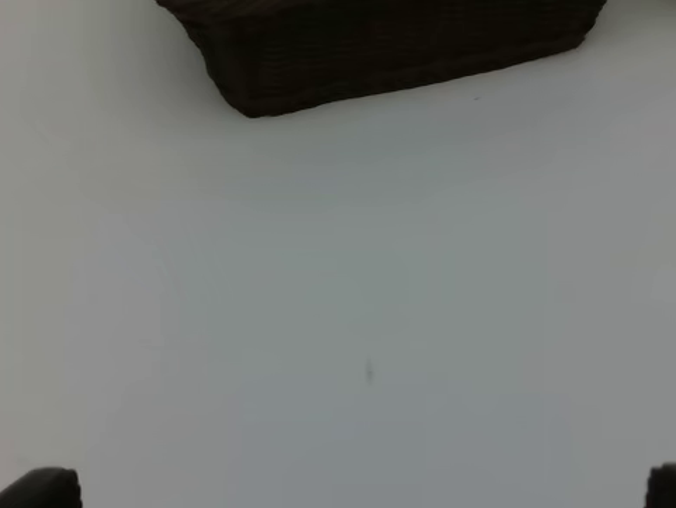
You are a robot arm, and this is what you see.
(1) Say the depth of the spot at pixel (427,156). [m] Reply in plain English.
Solution: Seen from the camera, the spot at pixel (427,156) lies at a depth of 0.526 m.
(2) Say the depth of the spot at pixel (489,410). [m] Reply in plain English.
Solution: Seen from the camera, the spot at pixel (489,410) lies at a depth of 0.418 m.
(3) Say the depth of the spot at pixel (177,404). [m] Reply in plain English.
Solution: Seen from the camera, the spot at pixel (177,404) lies at a depth of 0.425 m.
